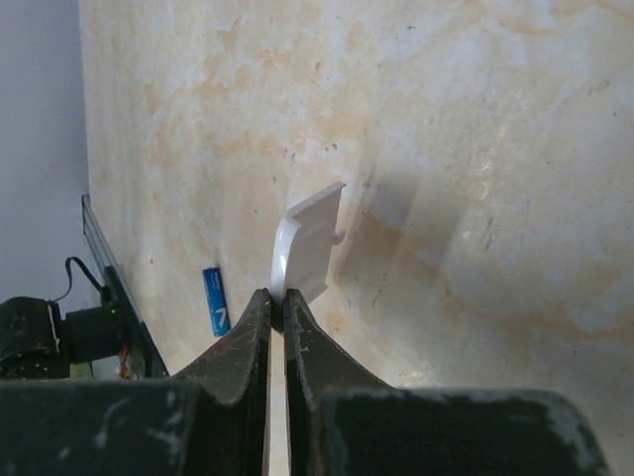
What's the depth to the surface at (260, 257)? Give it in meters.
About 0.223 meters from the camera.
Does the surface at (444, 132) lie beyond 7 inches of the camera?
no
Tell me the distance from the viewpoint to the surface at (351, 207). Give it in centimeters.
Roughly 16.0 centimeters.
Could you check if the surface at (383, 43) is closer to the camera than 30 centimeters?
yes
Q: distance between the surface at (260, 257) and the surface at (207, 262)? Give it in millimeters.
I'd say 74 millimeters.
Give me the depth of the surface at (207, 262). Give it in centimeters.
It's roughly 28.3 centimeters from the lens.
